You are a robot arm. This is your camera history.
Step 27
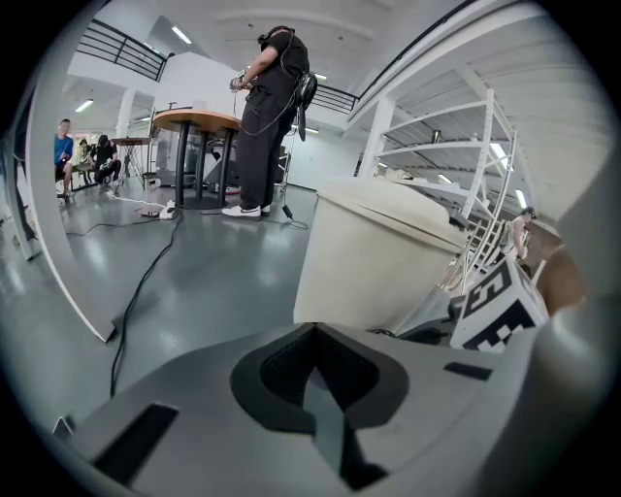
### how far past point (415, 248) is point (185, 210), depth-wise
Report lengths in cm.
83.8

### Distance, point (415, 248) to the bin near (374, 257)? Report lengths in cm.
5.0

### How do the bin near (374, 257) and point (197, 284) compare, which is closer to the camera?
bin near (374, 257)

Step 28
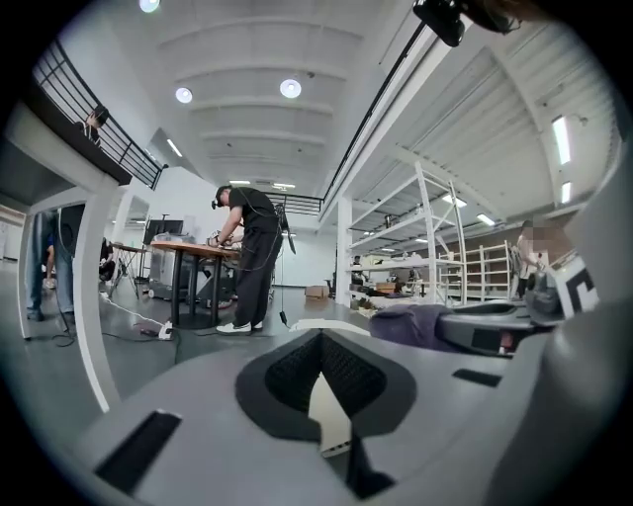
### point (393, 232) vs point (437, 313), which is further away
point (393, 232)

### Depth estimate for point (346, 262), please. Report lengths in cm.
294.2

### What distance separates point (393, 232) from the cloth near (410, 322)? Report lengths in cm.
184.6

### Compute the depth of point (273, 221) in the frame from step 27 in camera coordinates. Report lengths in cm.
121.6

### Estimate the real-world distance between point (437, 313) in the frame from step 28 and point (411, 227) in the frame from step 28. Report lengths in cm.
172.8

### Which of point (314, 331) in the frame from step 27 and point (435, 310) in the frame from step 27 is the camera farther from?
point (435, 310) in the frame from step 27

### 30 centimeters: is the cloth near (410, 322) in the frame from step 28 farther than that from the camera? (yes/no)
no

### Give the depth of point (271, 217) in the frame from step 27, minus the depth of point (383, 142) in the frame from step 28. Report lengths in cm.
-39.1

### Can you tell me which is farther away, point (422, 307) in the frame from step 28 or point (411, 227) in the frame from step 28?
point (411, 227) in the frame from step 28

